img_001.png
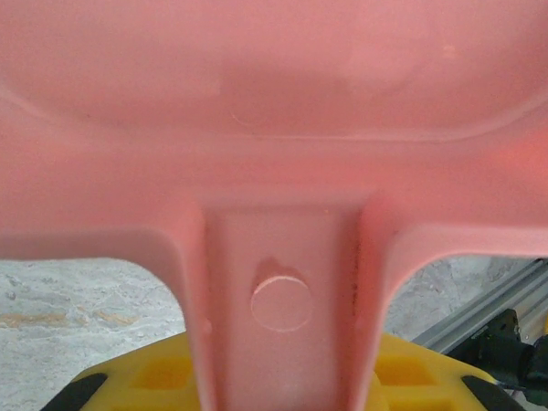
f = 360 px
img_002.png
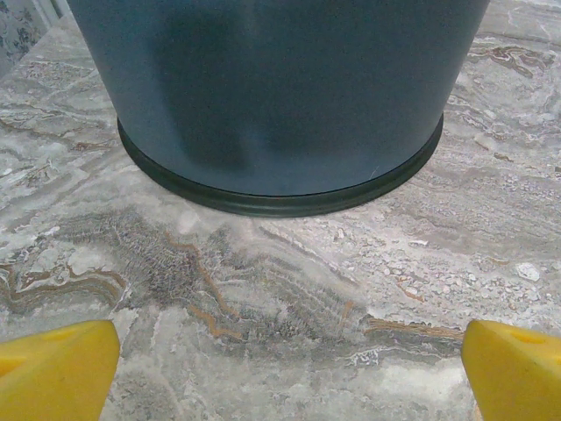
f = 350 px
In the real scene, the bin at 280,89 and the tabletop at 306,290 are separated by 9.2 centimetres, point to point.
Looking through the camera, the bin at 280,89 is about 13.6 centimetres away.
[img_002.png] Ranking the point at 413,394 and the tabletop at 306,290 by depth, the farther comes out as the tabletop at 306,290.
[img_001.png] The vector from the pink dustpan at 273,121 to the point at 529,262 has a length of 73.6 centimetres.
